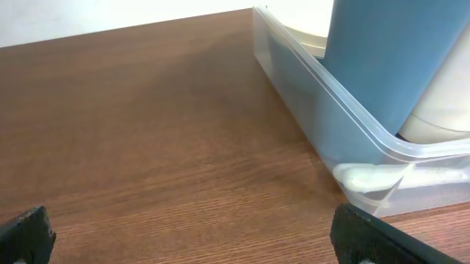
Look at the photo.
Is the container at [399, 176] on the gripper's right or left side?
right
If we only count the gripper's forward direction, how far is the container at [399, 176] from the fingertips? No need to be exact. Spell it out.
nine centimetres
